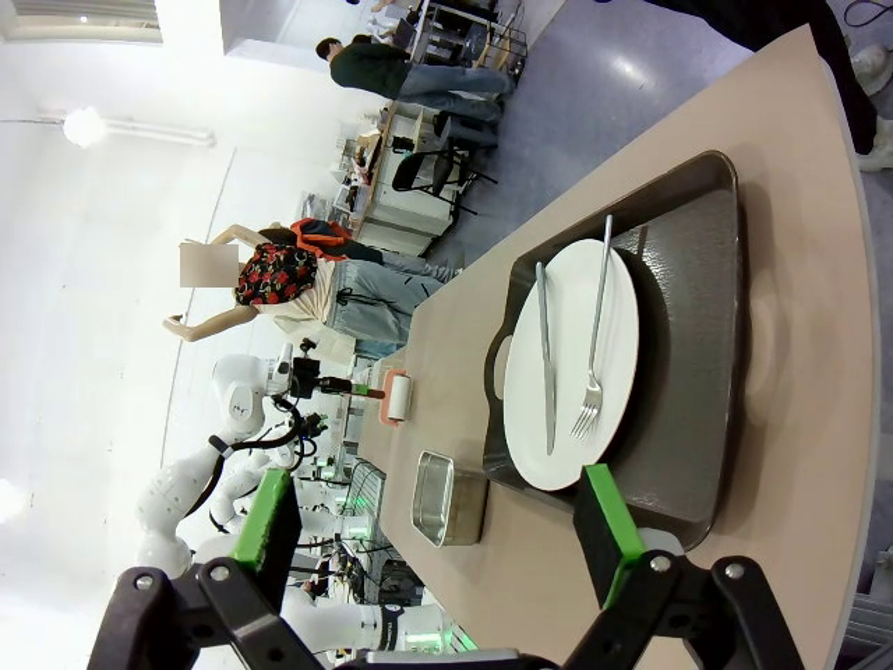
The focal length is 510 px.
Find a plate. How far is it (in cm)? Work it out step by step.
Pixel: (572, 272)
Endpoints: (546, 488), (596, 241)
Size in the image = √((596 - 546)² + (488 - 241)²) = 252 px
Actual size ≈ 25.2 cm
Distance from the camera = focal length × actual size / size in the image = 510 × 25.2 / 252 = 51.0 cm
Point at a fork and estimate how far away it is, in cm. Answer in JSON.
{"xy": [590, 408], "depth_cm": 45.2}
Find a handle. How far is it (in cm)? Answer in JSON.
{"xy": [603, 275], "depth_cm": 45.4}
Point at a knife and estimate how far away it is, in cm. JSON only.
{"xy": [540, 272], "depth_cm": 57.7}
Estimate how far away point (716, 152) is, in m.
0.32
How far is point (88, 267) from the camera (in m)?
3.54
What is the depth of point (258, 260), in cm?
183.3
